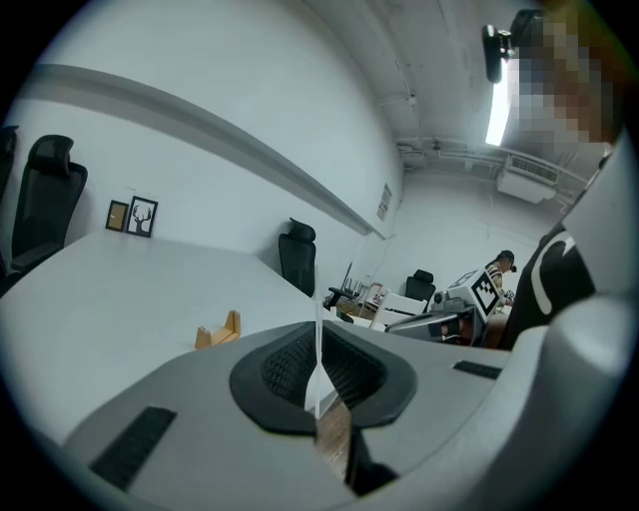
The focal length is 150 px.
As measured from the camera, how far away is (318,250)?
1594 mm

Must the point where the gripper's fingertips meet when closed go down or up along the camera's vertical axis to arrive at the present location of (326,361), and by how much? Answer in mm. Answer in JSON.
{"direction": "down", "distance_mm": 22}

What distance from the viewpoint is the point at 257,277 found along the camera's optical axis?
686 mm

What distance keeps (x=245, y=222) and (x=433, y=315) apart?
42.36 inches

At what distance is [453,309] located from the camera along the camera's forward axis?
0.587ft

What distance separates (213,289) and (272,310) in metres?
0.213

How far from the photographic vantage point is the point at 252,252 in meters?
1.071

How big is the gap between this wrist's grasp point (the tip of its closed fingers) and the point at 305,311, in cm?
45.2

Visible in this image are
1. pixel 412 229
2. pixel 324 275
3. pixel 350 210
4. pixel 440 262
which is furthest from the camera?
pixel 412 229

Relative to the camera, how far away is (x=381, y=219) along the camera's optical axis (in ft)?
7.352

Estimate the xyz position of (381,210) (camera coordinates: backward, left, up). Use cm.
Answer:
(-215.6, -97.2, 65.0)

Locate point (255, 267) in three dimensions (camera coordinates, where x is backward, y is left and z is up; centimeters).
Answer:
(-80.8, 35.6, -8.7)

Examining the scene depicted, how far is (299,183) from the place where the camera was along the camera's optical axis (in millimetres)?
1173

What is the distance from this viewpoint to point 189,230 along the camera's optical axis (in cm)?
72.1

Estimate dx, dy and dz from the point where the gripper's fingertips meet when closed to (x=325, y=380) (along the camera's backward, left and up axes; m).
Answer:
(-0.157, -0.009, -0.224)

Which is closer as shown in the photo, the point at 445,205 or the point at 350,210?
the point at 350,210

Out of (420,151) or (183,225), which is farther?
(420,151)

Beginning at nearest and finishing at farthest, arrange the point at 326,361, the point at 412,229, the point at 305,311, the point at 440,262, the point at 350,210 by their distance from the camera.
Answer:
1. the point at 326,361
2. the point at 305,311
3. the point at 350,210
4. the point at 440,262
5. the point at 412,229

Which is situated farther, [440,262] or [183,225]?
[440,262]

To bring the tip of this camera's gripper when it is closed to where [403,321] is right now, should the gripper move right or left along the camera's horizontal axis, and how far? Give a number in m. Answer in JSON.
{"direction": "right", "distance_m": 0.121}

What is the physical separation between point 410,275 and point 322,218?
1894 mm

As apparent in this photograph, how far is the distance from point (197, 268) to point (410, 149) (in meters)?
3.035

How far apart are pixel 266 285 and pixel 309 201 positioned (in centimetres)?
92.0

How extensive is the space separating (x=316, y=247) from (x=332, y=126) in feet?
3.749

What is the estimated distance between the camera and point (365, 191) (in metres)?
1.674

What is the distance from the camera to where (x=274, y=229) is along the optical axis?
3.763 feet

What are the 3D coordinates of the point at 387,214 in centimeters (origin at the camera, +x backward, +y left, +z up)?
(-236.8, -117.4, 65.0)
